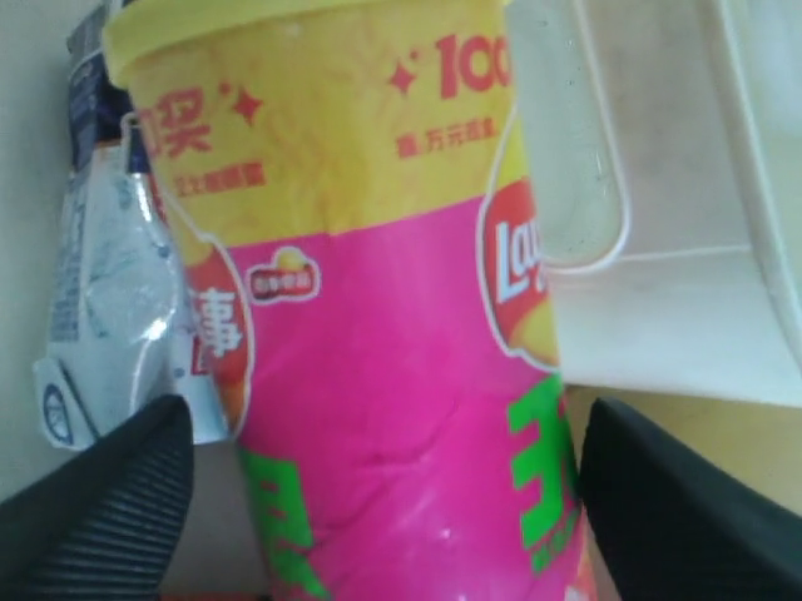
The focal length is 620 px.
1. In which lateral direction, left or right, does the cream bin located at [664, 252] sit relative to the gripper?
Right.
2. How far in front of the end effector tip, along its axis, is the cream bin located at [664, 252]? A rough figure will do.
Roughly 1 cm.
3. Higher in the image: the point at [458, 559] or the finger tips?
The finger tips.
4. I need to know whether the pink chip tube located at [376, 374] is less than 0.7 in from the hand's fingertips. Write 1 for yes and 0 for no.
0
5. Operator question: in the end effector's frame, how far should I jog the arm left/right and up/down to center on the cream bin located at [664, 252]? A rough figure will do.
5 cm right, then 3 cm up.
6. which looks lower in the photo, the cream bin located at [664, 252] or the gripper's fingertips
The gripper's fingertips.
